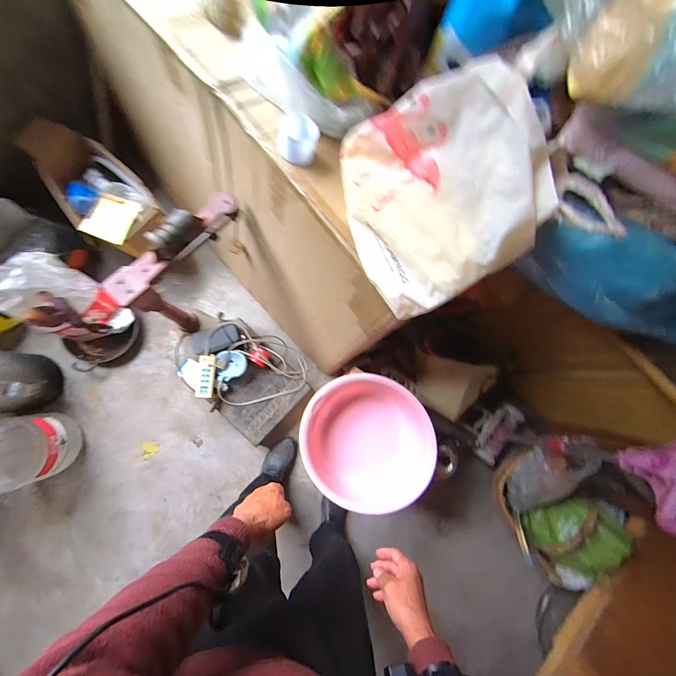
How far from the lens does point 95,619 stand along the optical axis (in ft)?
0.870

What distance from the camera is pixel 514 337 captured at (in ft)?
3.375

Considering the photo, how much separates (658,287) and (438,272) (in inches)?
14.64

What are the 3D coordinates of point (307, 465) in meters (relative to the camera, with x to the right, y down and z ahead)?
(-0.082, 0.346, 0.842)

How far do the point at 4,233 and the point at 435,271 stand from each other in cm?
145.7

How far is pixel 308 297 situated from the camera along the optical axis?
913mm

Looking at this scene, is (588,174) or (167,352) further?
(167,352)

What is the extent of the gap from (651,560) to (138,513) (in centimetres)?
171.4

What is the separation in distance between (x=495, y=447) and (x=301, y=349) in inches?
34.00

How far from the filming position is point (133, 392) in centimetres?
120.1

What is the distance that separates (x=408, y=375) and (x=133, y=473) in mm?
1109

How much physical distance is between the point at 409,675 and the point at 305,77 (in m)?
0.941

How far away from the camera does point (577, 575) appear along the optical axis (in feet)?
3.652

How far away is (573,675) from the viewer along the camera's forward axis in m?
1.013

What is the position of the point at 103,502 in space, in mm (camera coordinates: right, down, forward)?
(-861, 606, 1138)

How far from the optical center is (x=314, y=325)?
3.300 ft

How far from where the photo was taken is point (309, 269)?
79.9cm

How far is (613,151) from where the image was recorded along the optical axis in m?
0.444

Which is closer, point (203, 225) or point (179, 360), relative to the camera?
point (203, 225)

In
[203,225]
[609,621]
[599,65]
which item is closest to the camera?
[599,65]

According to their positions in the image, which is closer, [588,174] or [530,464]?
[588,174]

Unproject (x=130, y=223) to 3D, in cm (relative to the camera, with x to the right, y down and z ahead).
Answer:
(-67.4, -37.4, 100.7)

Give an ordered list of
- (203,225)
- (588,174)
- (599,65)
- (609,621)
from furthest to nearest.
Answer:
(609,621) > (203,225) > (588,174) > (599,65)
